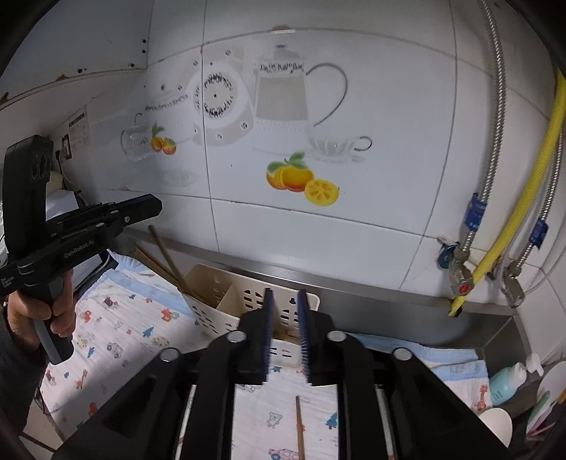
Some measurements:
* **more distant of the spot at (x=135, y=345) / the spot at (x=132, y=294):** The spot at (x=132, y=294).
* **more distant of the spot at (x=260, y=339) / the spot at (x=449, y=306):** The spot at (x=449, y=306).
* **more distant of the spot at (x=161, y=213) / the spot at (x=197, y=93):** The spot at (x=161, y=213).
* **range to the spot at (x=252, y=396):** 27.7 centimetres.
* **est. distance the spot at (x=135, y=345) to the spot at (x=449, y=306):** 58.8 centimetres.
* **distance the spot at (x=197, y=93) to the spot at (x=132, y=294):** 45.7 centimetres.
